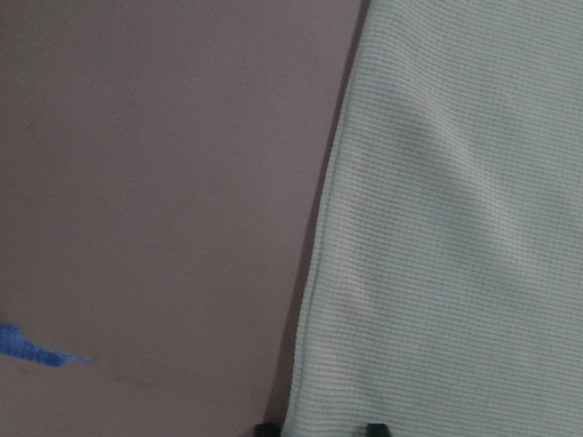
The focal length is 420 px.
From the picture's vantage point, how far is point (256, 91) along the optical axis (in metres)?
0.157

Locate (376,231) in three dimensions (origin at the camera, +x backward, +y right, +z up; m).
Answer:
(-0.163, 0.033, -0.004)

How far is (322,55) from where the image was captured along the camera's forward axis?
160mm

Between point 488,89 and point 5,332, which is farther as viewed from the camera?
point 488,89

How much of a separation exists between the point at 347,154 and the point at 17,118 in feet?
0.385

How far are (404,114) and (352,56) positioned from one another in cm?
3.0

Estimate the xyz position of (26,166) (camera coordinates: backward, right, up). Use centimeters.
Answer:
(-14.6, -9.2, 1.9)

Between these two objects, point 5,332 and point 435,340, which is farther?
point 435,340

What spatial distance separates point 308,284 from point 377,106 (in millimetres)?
73

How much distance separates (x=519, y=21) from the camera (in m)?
0.169

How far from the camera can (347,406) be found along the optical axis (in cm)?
16.0

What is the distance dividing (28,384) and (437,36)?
0.648 ft

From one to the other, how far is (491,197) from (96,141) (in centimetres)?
15.0

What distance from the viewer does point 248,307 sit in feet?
0.512

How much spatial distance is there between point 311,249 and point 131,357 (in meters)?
0.075

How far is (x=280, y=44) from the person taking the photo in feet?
0.518

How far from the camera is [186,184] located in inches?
6.03

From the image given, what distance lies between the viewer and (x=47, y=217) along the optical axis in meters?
0.147

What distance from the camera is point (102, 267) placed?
0.149 m

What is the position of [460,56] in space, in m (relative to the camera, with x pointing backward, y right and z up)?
(-0.167, 0.067, 0.065)
